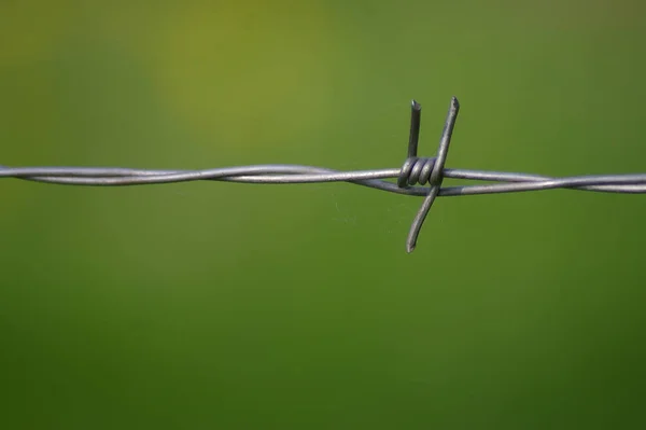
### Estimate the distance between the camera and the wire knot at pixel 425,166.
approx. 0.205 meters

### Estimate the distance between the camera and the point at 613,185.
approx. 0.210 meters

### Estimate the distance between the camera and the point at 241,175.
approx. 0.220 meters

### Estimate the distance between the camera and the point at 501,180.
approx. 0.210 meters

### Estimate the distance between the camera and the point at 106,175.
approx. 0.227 meters

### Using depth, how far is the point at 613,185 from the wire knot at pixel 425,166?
approx. 0.047 meters

